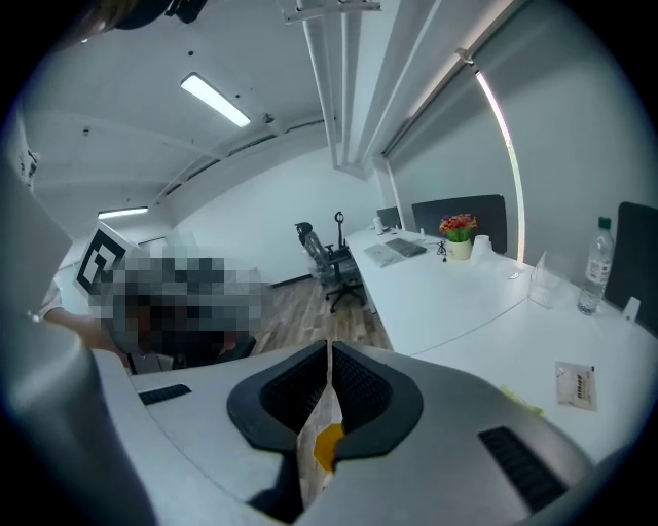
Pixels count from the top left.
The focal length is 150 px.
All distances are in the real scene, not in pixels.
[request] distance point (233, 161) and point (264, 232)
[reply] 1.775 meters
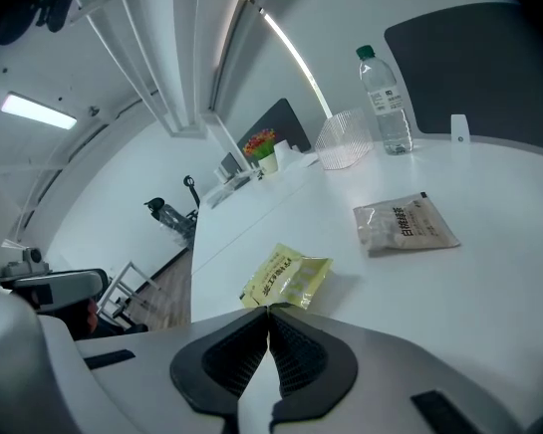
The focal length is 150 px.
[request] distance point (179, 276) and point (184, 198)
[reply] 1.465 meters
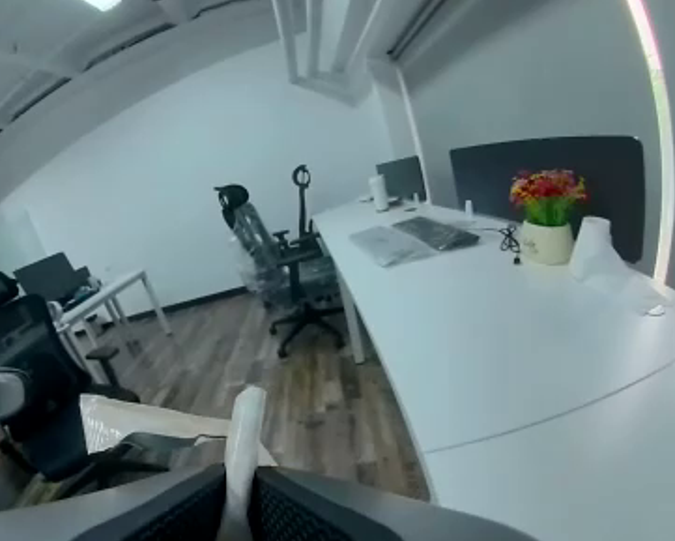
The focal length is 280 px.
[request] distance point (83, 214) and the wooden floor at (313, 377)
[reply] 3.337 meters
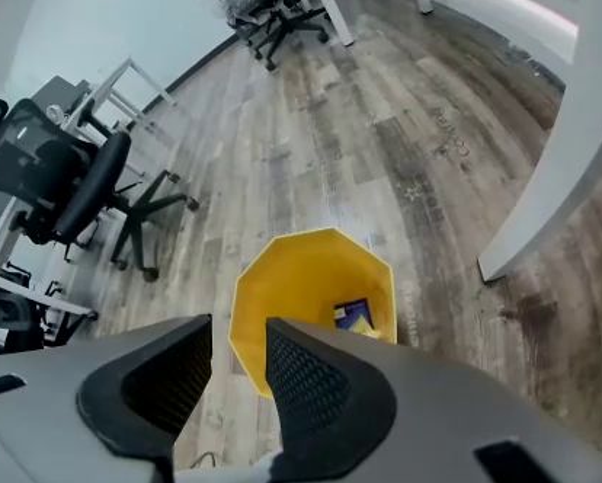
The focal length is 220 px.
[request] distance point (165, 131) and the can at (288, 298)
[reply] 2.113 meters
